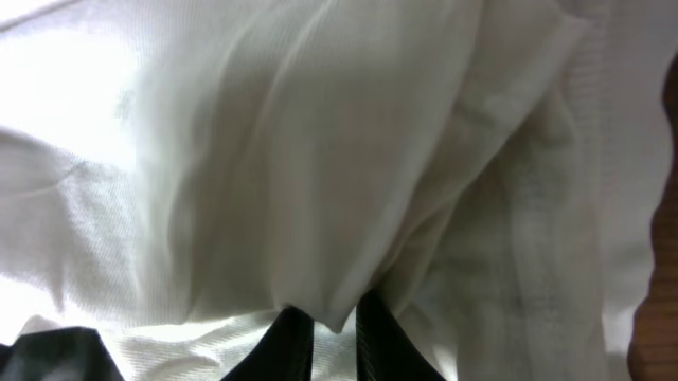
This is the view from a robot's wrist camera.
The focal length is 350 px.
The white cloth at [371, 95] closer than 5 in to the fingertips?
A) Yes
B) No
A
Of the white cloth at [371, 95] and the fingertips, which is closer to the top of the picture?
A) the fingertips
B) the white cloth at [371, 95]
B
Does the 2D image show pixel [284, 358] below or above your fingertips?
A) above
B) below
B
